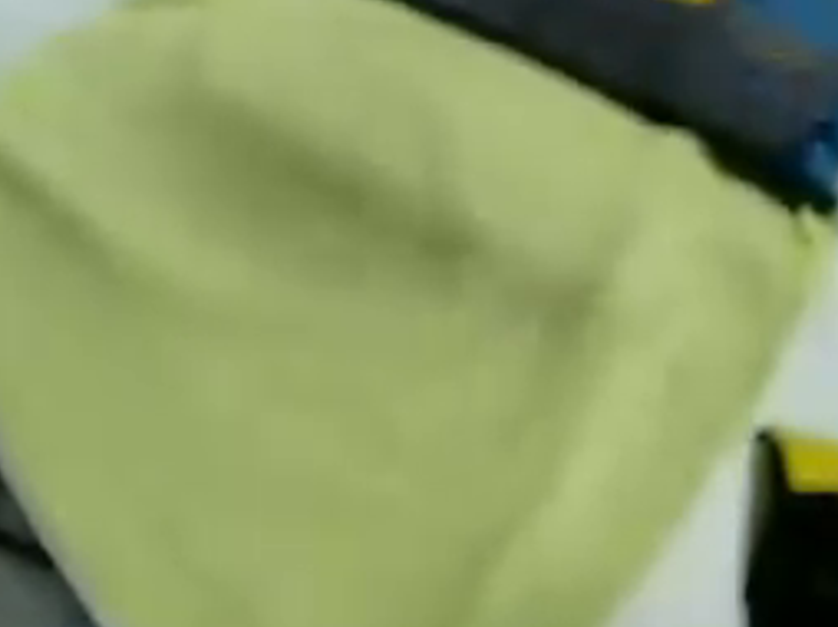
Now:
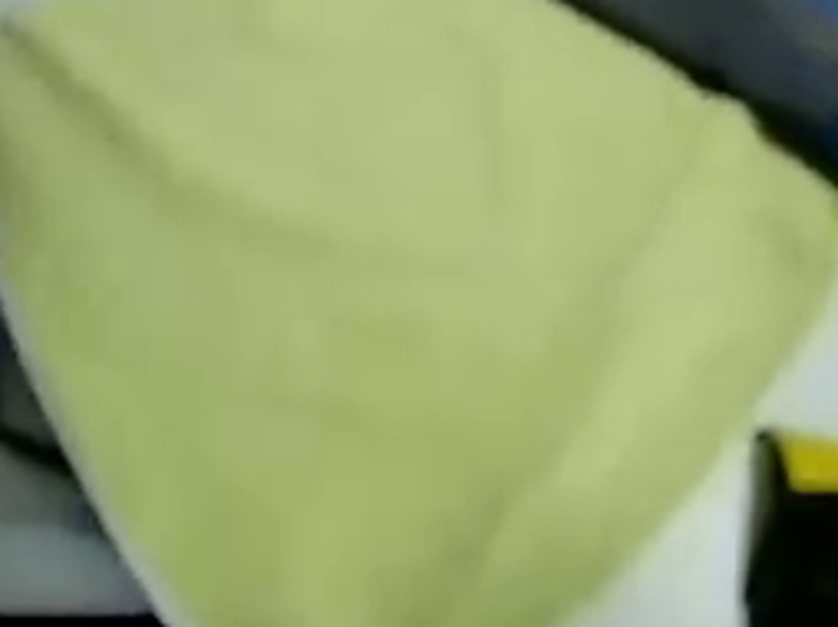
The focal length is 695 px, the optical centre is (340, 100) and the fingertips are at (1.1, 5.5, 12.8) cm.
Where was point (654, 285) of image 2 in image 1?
[616, 331]
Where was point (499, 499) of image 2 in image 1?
[476, 560]
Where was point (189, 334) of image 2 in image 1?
[150, 419]
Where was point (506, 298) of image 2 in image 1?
[462, 361]
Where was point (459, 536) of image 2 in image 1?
[440, 597]
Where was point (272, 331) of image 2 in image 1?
[232, 411]
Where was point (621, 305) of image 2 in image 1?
[583, 354]
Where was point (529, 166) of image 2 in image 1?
[474, 226]
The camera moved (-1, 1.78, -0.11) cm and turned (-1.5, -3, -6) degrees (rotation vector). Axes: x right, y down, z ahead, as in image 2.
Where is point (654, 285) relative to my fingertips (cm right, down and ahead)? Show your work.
Match in image 1: (616, 331)
Lens distortion: too large to triangulate
Estimated depth ≈ 18.9 cm
Right of the camera ≈ 9.5 cm
Down from the camera ≈ 5.6 cm
Offset = (right, down, depth) − fingertips = (9.5, 5.6, 18.9) − (1.1, 5.5, 12.8) = (8.4, 0.1, 6.1) cm
Between the fingers? no
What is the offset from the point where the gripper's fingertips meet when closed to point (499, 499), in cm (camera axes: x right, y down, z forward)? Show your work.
Match in image 1: (476, 560)
Lens distortion: too large to triangulate
Estimated depth ≈ 15.0 cm
Right of the camera ≈ 4.0 cm
Down from the camera ≈ 10.0 cm
Offset = (right, down, depth) − fingertips = (4.0, 10.0, 15.0) − (1.1, 5.5, 12.8) = (2.9, 4.5, 2.2) cm
Between the fingers? no
